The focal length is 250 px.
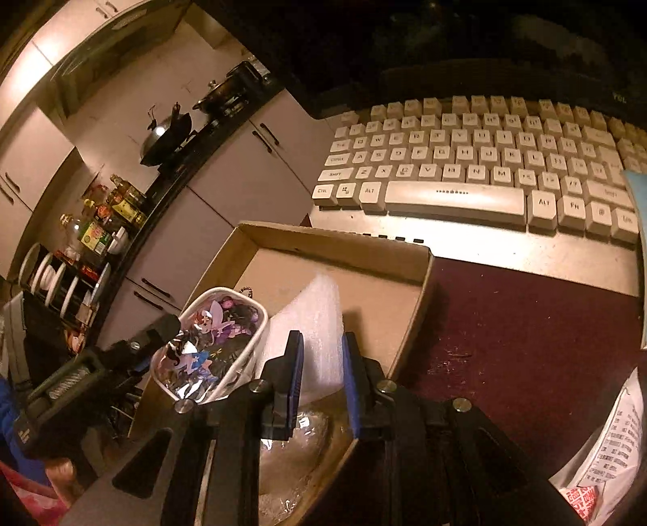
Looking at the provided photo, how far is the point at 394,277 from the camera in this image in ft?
0.551

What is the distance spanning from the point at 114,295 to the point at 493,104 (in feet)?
3.218

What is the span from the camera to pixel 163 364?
6.11 inches

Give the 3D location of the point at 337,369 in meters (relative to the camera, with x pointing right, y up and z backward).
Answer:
(0.010, -0.054, -0.132)

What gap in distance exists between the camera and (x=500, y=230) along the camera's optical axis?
135 millimetres

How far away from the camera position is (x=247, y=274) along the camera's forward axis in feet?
0.846

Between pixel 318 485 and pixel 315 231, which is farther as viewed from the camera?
pixel 315 231

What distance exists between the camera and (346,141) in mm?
223

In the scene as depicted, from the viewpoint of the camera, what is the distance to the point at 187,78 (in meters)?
0.945

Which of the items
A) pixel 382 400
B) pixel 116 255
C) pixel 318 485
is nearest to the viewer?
pixel 382 400

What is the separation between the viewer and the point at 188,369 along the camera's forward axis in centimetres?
15.1

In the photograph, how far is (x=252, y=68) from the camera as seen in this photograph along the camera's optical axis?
1059 mm

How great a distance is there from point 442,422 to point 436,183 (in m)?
0.151

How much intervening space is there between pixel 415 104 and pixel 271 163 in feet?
2.973

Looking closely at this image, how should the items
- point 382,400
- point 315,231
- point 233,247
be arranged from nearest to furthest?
point 382,400, point 315,231, point 233,247

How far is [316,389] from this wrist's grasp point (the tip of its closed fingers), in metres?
0.030

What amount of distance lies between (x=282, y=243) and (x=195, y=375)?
13.8 cm

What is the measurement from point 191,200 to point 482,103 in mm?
871

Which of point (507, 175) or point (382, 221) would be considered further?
point (382, 221)

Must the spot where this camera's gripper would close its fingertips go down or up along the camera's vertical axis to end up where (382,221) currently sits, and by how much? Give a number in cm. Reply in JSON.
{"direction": "up", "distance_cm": 7.7}

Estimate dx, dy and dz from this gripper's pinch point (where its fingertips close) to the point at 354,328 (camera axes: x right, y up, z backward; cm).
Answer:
(2.1, -0.1, -3.5)

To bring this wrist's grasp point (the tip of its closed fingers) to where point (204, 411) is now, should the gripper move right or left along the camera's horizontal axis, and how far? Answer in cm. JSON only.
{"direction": "left", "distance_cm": 4.0}

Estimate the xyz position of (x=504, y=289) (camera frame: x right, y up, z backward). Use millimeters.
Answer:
(113, -10, -123)

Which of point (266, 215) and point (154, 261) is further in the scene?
point (266, 215)

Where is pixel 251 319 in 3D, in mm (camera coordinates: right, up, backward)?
(-51, -33, -176)

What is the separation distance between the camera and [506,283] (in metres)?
0.123

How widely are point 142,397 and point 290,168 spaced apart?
3.481 ft
